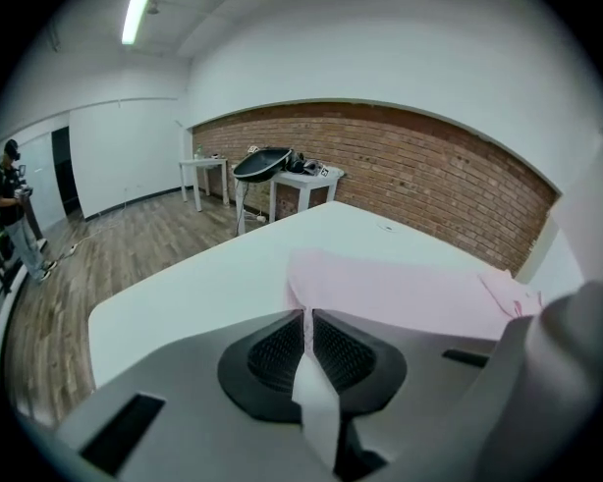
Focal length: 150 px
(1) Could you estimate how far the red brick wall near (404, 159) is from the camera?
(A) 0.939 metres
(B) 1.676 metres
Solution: A
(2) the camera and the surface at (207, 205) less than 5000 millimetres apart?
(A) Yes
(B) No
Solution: A
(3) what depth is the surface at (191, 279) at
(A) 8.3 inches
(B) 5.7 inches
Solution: B
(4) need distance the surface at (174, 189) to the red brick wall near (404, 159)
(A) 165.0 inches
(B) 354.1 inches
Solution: A
